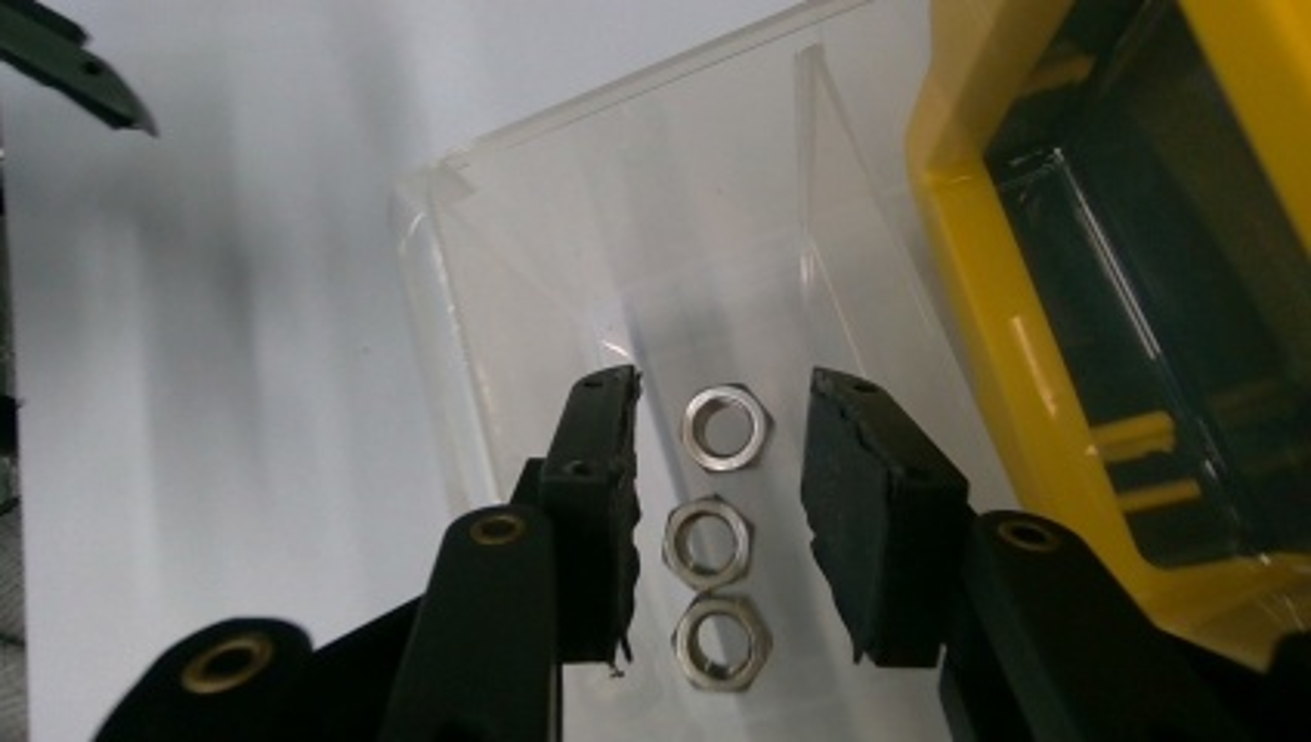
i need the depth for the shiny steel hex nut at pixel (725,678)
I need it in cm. I'd say 14.9 cm.
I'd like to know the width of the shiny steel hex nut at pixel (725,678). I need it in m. About 0.022 m.
